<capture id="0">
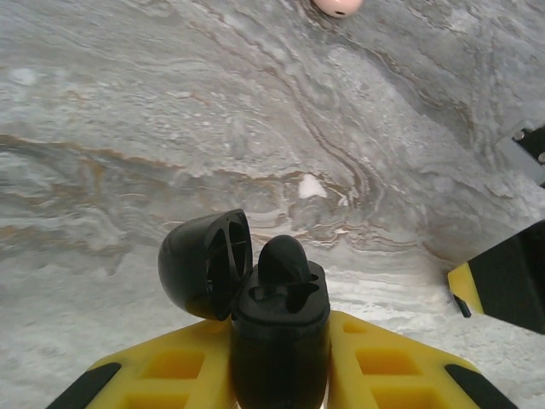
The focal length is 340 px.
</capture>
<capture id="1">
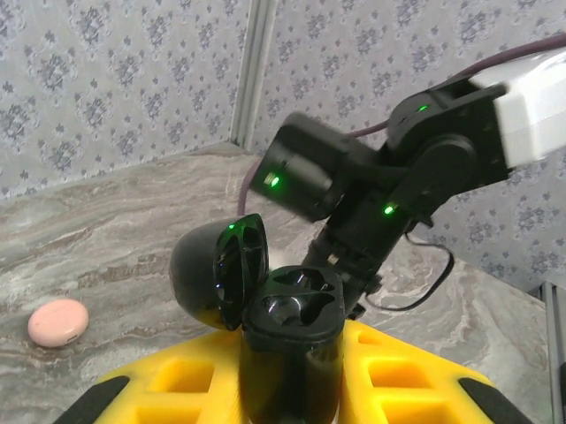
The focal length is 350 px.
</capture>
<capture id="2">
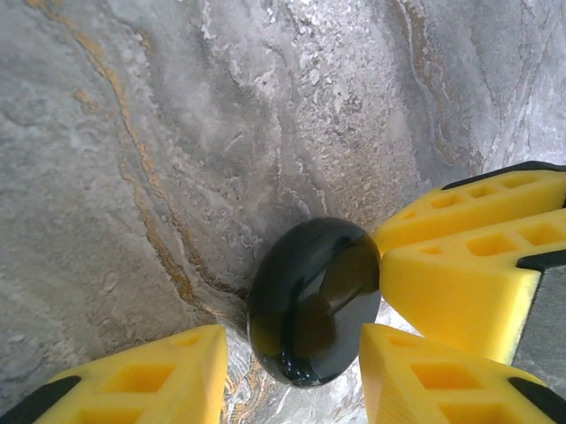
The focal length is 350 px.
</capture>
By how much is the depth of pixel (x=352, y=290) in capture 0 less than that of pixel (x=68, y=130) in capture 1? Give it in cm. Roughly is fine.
31 cm
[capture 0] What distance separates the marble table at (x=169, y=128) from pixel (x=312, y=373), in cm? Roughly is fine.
roughly 18 cm
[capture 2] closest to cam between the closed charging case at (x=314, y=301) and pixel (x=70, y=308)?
pixel (x=70, y=308)
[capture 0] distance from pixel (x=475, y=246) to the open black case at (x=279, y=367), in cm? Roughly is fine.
roughly 28 cm
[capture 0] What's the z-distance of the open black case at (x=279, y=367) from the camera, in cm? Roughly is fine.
roughly 6 cm
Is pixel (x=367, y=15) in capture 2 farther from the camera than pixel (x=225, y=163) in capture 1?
no
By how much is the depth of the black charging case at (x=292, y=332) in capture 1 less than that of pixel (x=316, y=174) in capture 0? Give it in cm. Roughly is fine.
18 cm
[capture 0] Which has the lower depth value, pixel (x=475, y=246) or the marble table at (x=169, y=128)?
the marble table at (x=169, y=128)
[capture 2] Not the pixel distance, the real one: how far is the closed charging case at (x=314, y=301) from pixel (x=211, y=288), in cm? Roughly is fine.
roughly 3 cm
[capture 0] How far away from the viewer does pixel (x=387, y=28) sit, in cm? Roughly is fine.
roughly 31 cm
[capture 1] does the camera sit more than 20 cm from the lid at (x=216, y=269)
no
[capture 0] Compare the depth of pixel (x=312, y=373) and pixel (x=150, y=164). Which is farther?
pixel (x=150, y=164)
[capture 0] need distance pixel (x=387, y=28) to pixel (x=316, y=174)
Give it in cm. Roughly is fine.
roughly 18 cm
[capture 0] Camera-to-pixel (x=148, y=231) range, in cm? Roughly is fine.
roughly 19 cm
